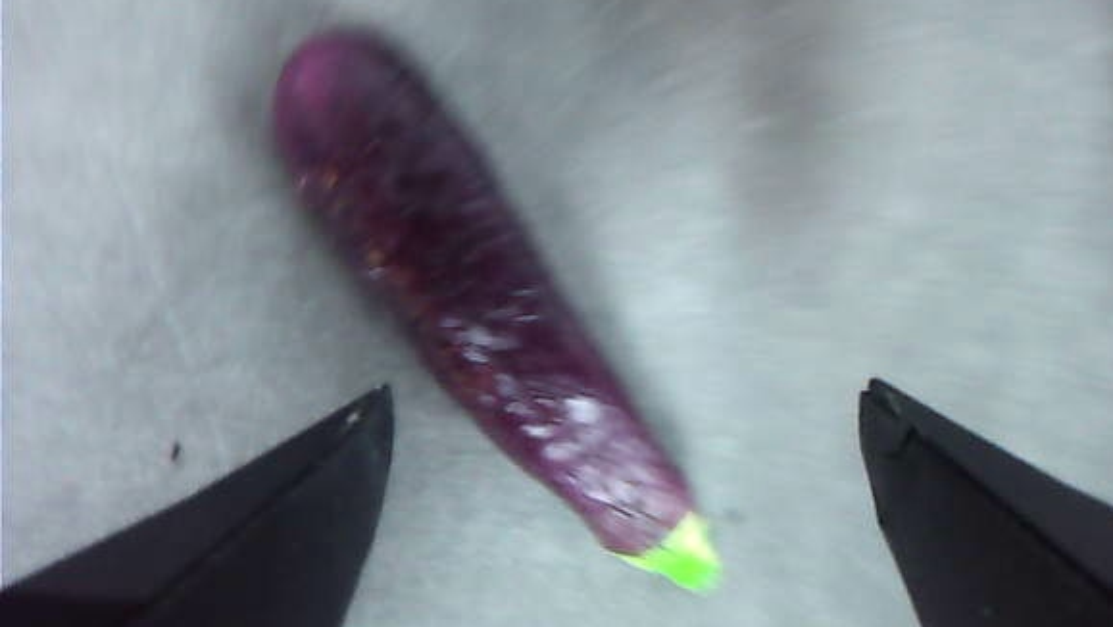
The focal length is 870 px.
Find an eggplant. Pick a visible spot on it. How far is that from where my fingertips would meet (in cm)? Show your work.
Where the fingertips would meet: at (629, 412), depth ≈ 13.3 cm
Eggplant: at (404, 191), depth ≈ 21.1 cm
Ahead = object depth - fingertip depth = 21.1 - 13.3 = 7.8 cm
Right of the fingertips ≈ -5.4 cm
Down from the fingertips ≈ -3.8 cm
Distance = sqrt(ahead^2 + right^2 + down^2) = sqrt(7.8^2 + (-5.4)^2 + (-3.8)^2) = 10.2 cm
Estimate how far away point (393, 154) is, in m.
0.211
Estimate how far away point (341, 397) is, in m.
0.226
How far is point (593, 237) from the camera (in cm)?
24.6
